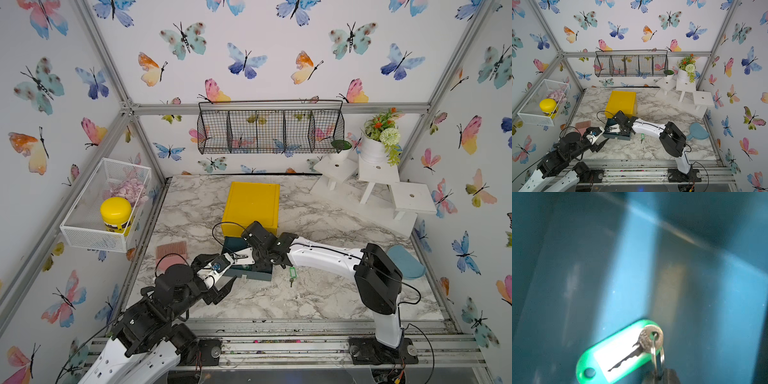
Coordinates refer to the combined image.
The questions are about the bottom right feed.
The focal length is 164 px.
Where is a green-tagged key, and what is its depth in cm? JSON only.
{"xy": [615, 358], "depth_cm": 8.9}
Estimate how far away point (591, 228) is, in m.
0.085
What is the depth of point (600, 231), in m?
0.087
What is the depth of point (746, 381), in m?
0.135
